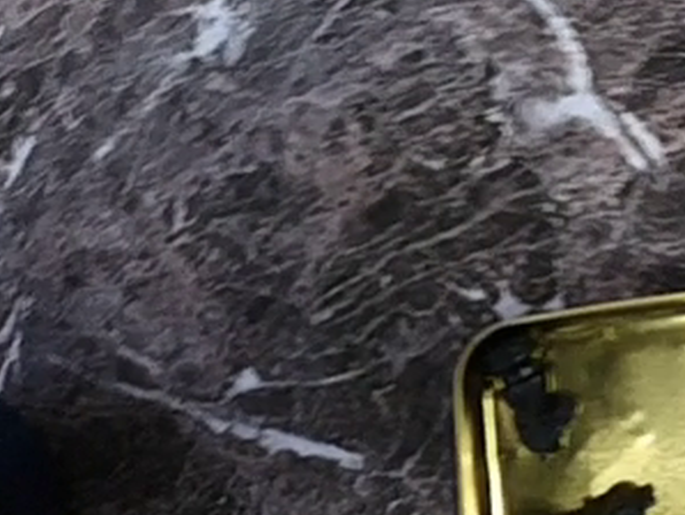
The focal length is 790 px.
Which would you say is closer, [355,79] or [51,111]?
[355,79]

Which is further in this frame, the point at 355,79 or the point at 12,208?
the point at 12,208

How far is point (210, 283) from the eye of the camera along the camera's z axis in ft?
0.771

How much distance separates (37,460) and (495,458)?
0.484ft

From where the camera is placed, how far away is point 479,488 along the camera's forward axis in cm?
19.1

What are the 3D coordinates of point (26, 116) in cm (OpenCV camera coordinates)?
(-11.8, -5.1, 27.4)

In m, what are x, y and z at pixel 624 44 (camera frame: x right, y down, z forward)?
(0.075, -0.057, 0.197)

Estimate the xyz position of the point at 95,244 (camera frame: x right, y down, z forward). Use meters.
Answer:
(-0.082, -0.004, 0.254)

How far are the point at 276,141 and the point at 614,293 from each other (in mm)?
107

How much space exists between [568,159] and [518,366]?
0.057 metres

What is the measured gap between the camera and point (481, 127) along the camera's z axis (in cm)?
20.9

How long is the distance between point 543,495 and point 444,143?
0.319 feet

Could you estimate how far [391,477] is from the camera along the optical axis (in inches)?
8.16

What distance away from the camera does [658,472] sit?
18.1cm

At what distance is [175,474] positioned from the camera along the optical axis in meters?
0.232

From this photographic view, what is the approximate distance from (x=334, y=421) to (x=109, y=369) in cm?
8.0

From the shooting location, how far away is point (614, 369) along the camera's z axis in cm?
18.7

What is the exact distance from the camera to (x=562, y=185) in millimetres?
199

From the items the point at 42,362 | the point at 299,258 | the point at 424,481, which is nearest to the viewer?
the point at 424,481

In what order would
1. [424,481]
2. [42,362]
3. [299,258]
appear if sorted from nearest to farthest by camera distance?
[424,481]
[299,258]
[42,362]

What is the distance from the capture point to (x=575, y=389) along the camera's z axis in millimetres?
190

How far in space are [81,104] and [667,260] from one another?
198 millimetres

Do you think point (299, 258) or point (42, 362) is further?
point (42, 362)
